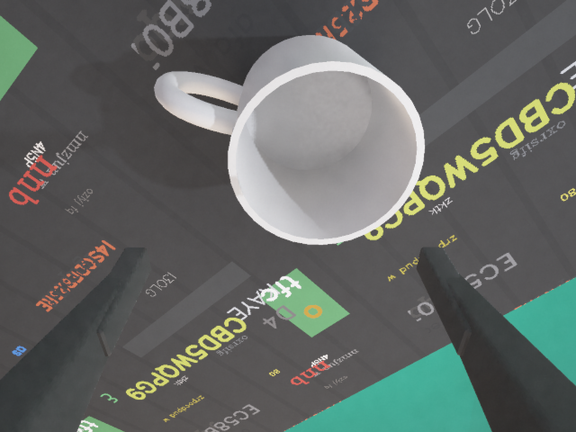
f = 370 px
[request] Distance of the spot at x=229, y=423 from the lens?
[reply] Looks like 38.4 centimetres.
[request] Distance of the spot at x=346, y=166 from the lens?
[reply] Looks like 21.9 centimetres.
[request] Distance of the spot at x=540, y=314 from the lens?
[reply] Looks like 151.4 centimetres.
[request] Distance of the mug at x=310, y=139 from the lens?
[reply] Looks like 22.1 centimetres.
